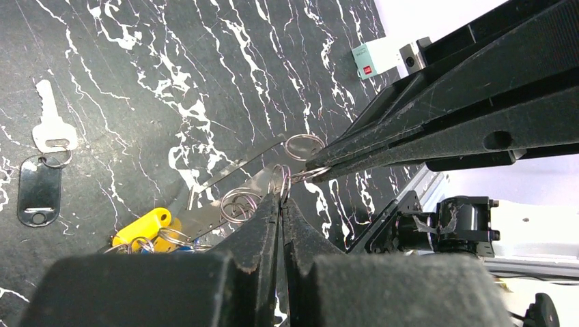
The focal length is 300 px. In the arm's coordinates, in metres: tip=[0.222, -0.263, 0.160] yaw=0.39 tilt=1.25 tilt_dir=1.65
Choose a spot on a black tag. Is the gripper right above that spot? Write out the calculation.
Black tag: pixel (41, 177)
Going straight down, the gripper lands at: (167, 217)
Offset right in the image ≈ -0.089 m
Offset up in the image ≈ 0.022 m
Image right, in the arm's axes = (cos(yaw), sin(yaw)) = (cos(0.39), sin(0.39)) = (0.925, 0.380)
Image up, in the arm's axes = (-sin(yaw), cos(yaw)) = (-0.380, 0.925)
Move = offset right · image right + offset up · image up = -0.089 · (0.925, 0.380) + 0.022 · (-0.380, 0.925) = (-0.091, -0.013) m
New position = tip + move = (0.222, -0.263) + (-0.091, -0.013) = (0.131, -0.276) m
Distance to move = √((-0.091)² + (-0.013)²) = 0.092 m
Lined up (within 0.02 m)? 0.092 ≥ 0.02, so no
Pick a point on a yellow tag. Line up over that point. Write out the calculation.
Yellow tag: pixel (143, 227)
Going straight down, the gripper lands at: (167, 217)
Offset right in the image ≈ -0.020 m
Offset up in the image ≈ -0.010 m
Image right, in the arm's axes = (cos(yaw), sin(yaw)) = (cos(0.39), sin(0.39)) = (0.925, 0.380)
Image up, in the arm's axes = (-sin(yaw), cos(yaw)) = (-0.380, 0.925)
Move = offset right · image right + offset up · image up = -0.020 · (0.925, 0.380) + (-0.010) · (-0.380, 0.925) = (-0.015, -0.017) m
New position = tip + move = (0.222, -0.263) + (-0.015, -0.017) = (0.207, -0.280) m
Distance to move = √((-0.015)² + (-0.017)²) = 0.023 m
Already lined up (within 0.02 m)? 0.023 ≥ 0.02, so no
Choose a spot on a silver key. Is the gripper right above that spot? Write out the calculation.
Silver key: pixel (53, 132)
Going straight down, the gripper lands at: (167, 217)
Offset right in the image ≈ -0.088 m
Offset up in the image ≈ 0.055 m
Image right, in the arm's axes = (cos(yaw), sin(yaw)) = (cos(0.39), sin(0.39)) = (0.925, 0.380)
Image up, in the arm's axes = (-sin(yaw), cos(yaw)) = (-0.380, 0.925)
Move = offset right · image right + offset up · image up = -0.088 · (0.925, 0.380) + 0.055 · (-0.380, 0.925) = (-0.102, 0.017) m
New position = tip + move = (0.222, -0.263) + (-0.102, 0.017) = (0.120, -0.246) m
Distance to move = √((-0.102)² + 0.017²) = 0.103 m
Lined up (within 0.02 m)? 0.103 ≥ 0.02, so no
